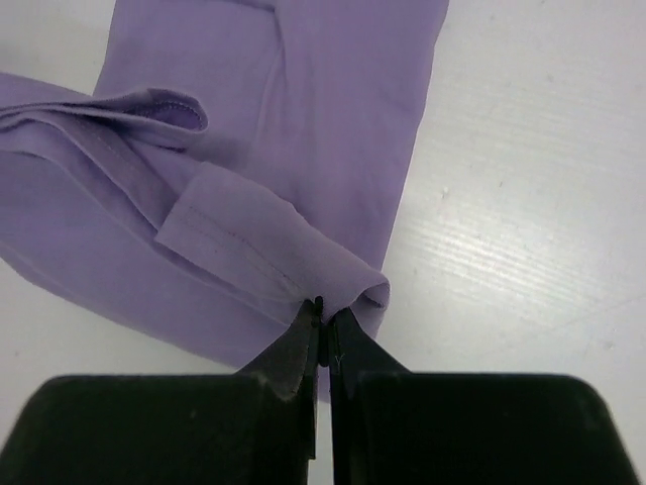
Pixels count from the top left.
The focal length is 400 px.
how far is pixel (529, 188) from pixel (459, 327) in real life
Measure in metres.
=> The distance is about 0.095 m.
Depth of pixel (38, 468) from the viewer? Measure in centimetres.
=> The camera is 2.9 cm from pixel (38, 468).
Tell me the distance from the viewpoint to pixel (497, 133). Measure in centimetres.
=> The camera is 23.8 cm from pixel (497, 133).
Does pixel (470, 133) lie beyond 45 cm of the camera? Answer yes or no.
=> No.
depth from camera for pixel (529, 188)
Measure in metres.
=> It's 0.236 m away.
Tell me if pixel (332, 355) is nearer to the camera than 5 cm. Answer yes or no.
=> No.
